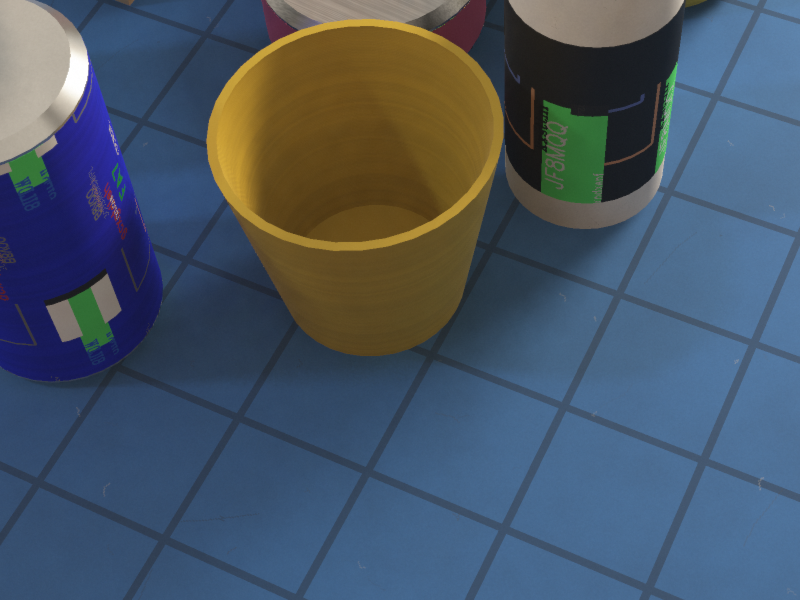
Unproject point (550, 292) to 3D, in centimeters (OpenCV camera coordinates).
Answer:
(5.1, -0.3, 53.1)

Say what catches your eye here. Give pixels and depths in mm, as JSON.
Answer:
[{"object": "cup", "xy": [360, 174], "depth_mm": 539}]

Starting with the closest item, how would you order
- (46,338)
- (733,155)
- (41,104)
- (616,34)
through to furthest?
(41,104) < (616,34) < (46,338) < (733,155)

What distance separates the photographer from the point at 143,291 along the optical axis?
1.679 feet

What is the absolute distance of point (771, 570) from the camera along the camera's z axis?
1.545 ft

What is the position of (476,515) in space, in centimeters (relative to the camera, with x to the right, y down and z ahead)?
(2.4, 6.7, 48.7)

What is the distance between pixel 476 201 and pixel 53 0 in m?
0.245

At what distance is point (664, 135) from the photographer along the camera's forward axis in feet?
1.723

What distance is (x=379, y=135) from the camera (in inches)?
20.72

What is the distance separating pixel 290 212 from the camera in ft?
1.743

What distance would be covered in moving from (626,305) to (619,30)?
0.344ft

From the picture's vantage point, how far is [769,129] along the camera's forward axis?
56.3 cm

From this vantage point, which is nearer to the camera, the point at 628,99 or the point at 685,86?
the point at 628,99

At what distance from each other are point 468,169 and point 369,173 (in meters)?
0.048

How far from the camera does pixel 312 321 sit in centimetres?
50.7

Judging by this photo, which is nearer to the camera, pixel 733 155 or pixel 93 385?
pixel 93 385

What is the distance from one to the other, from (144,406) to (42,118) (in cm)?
12.4

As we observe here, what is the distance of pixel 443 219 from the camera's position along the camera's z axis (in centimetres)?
45.0
